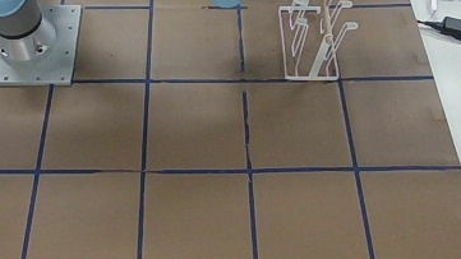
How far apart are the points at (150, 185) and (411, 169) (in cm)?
58.7
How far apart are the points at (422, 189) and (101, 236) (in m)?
0.701
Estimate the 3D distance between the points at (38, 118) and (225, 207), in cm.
49.1
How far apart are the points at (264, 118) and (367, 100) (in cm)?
25.7
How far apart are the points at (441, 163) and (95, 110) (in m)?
0.808
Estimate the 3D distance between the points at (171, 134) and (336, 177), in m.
0.385
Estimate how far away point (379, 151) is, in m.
1.082
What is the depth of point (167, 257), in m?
0.971
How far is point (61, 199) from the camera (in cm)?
103.2
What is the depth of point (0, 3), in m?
1.022
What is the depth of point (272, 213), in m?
1.010
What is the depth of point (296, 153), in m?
1.078
